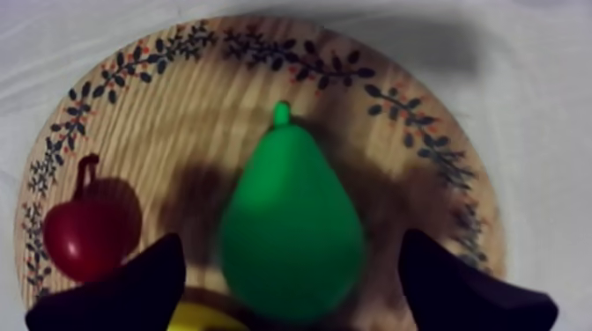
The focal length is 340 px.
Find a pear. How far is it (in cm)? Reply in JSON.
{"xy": [292, 253], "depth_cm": 12.5}
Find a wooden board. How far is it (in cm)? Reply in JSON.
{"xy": [165, 110], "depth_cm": 16.4}
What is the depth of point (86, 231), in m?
0.130
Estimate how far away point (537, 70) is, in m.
0.171
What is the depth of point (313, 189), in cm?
12.9
